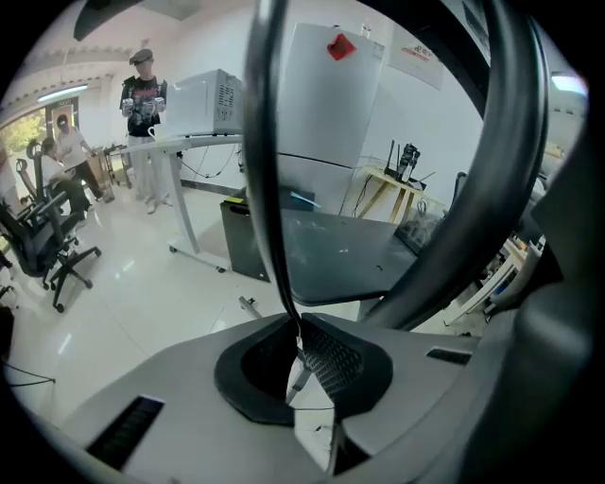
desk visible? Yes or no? yes
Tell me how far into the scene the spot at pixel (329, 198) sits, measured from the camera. 38.1 inches
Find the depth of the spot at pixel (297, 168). 33.0 inches
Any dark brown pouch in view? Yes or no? no
